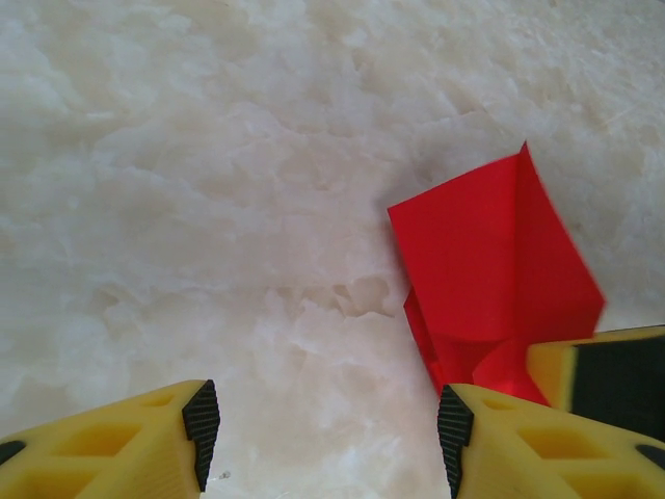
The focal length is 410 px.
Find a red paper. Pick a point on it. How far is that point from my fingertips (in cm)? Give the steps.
Where the fingertips would meet: pixel (329, 402), depth ≈ 9.4 cm
Red paper: pixel (502, 283), depth ≈ 24.0 cm
Ahead = object depth - fingertip depth = 24.0 - 9.4 = 14.6 cm
Right of the fingertips ≈ 10.3 cm
Down from the fingertips ≈ -1.6 cm
Total distance = sqrt(ahead^2 + right^2 + down^2) = sqrt(14.6^2 + 10.3^2 + (-1.6)^2) = 17.9 cm
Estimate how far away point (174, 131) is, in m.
0.249
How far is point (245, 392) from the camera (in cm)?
22.4
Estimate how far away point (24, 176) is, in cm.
21.4
